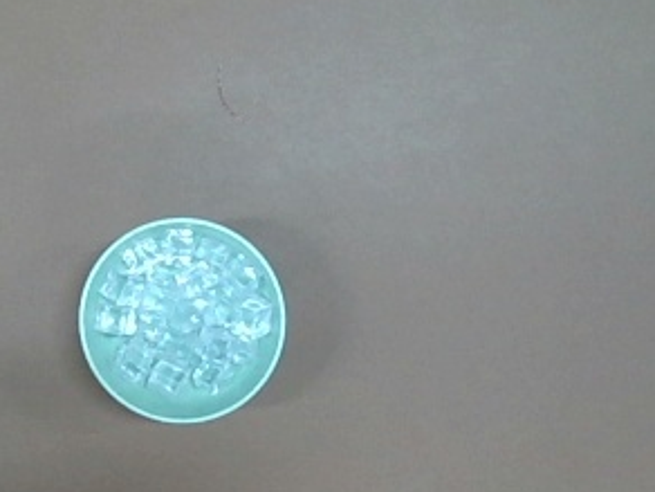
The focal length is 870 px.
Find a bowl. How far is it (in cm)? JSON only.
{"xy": [93, 360], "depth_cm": 57.6}
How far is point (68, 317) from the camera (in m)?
0.619
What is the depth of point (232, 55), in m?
0.591
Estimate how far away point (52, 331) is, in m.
0.620
